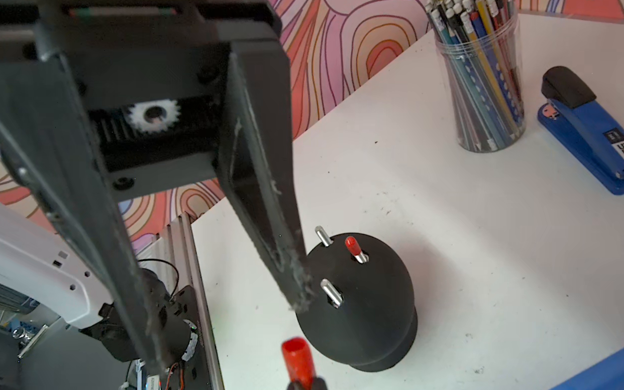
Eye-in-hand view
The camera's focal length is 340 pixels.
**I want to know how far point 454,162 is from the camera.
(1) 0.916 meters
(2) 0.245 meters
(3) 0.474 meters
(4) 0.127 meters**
(3) 0.474 meters

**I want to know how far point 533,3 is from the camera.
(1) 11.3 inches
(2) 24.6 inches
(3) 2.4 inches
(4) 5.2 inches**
(2) 24.6 inches

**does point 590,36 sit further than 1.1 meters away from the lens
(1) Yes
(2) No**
(2) No

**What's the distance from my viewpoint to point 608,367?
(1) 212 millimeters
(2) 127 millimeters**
(1) 212 millimeters

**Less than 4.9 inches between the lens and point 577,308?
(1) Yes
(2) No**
(2) No

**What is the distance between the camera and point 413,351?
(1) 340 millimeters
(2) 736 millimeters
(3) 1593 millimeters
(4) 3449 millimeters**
(1) 340 millimeters

